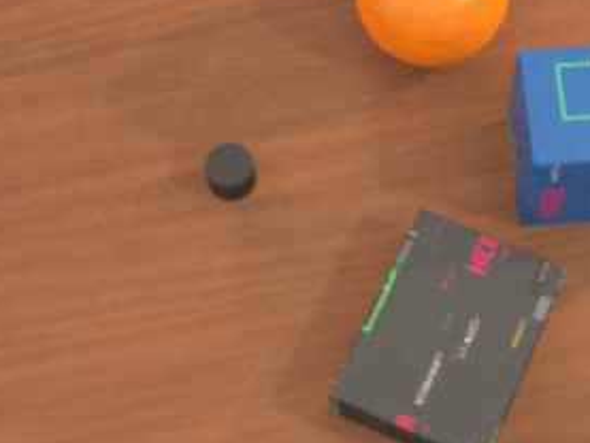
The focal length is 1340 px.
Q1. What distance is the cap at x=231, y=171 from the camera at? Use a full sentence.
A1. In this image, the depth of the cap at x=231, y=171 is roughly 71.7 centimeters.

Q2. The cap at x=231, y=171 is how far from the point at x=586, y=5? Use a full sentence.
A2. The 3D distance between the point at x=586, y=5 and the cap at x=231, y=171 comes to 23.4 centimeters.

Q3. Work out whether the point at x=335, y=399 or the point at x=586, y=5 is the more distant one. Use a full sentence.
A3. Checking the point at x=335, y=399 against the point at x=586, y=5, the farther from the camera turns out to be the point at x=586, y=5.

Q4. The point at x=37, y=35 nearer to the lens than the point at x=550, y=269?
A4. No.

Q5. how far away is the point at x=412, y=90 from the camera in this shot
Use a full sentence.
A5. The camera is separated from the point at x=412, y=90 by 75.4 centimeters.

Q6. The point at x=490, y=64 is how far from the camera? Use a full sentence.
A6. The point at x=490, y=64 has a depth from the camera of 75.8 centimeters.

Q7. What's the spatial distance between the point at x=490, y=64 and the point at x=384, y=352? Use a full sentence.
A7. The distance separating the point at x=490, y=64 and the point at x=384, y=352 is roughly 19.4 centimeters.

